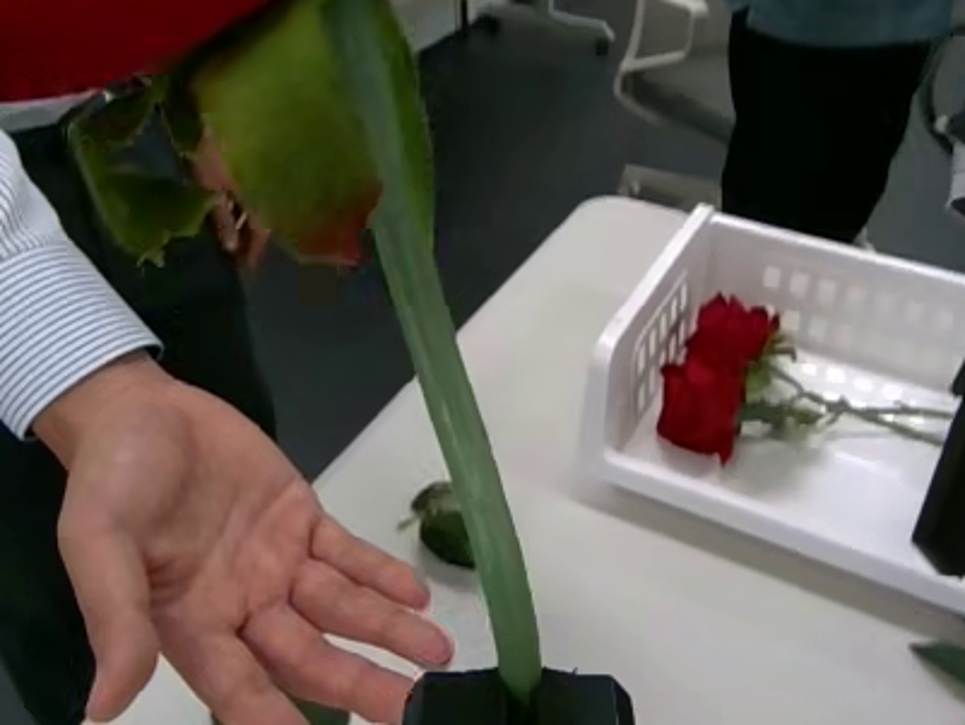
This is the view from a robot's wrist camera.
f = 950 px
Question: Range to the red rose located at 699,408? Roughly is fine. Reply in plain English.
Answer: In camera coordinates, the red rose located at 699,408 has a depth of 0.73 meters.

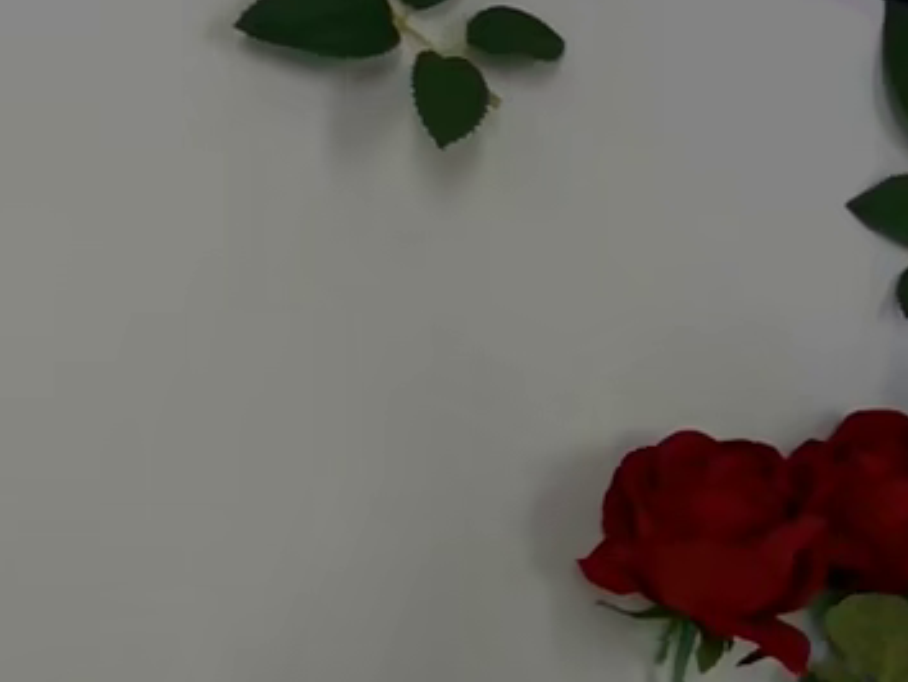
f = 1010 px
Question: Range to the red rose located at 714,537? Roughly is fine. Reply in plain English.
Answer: In camera coordinates, the red rose located at 714,537 has a depth of 0.35 meters.

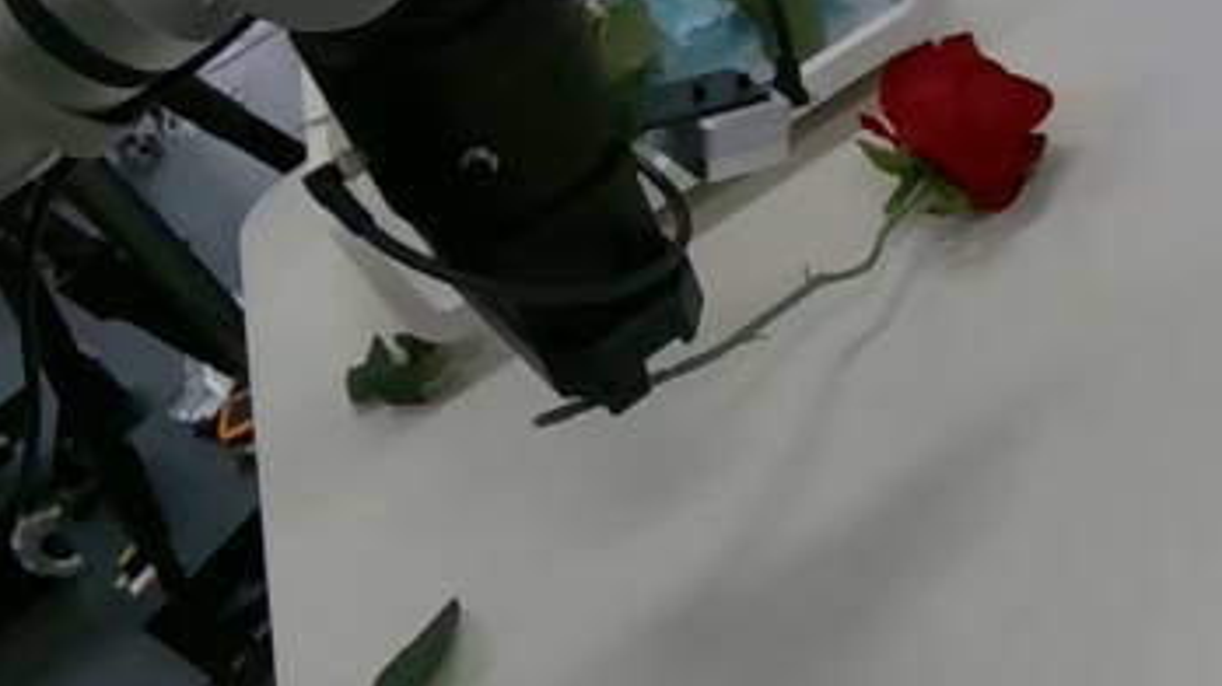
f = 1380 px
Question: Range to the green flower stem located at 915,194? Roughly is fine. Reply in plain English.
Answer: In camera coordinates, the green flower stem located at 915,194 has a depth of 0.69 meters.

